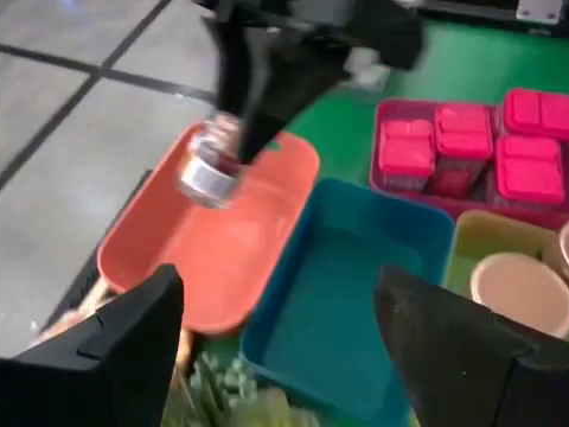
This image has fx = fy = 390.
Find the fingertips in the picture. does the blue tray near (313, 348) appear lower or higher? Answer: lower
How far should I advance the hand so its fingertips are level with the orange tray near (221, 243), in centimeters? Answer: ~31.3 cm
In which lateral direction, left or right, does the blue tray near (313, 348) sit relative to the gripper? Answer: right
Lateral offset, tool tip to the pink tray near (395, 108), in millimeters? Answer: 153 mm right
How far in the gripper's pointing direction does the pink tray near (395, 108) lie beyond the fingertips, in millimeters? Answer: ~328 mm
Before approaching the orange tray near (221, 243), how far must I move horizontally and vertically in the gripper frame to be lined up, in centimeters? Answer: 3.5 cm left and 12.4 cm down
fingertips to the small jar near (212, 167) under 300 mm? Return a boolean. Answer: true
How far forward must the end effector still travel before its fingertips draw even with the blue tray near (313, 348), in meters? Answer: ~0.208 m
